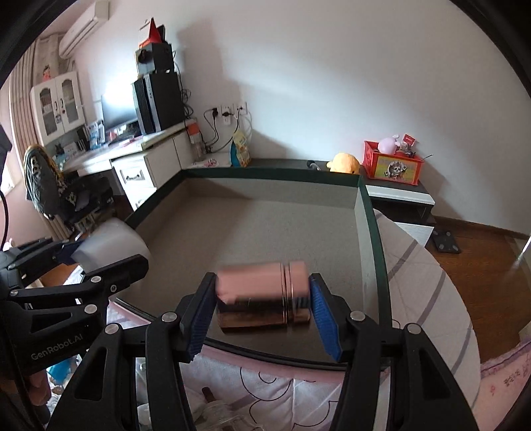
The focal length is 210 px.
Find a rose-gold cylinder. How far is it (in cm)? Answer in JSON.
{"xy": [262, 293], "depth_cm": 9.9}
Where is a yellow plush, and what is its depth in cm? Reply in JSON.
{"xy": [345, 163], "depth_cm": 91.3}
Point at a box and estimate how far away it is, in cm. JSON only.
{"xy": [397, 168], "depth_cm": 90.4}
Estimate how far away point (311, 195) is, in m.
0.282
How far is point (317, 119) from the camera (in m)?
1.056
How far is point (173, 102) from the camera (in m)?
0.999
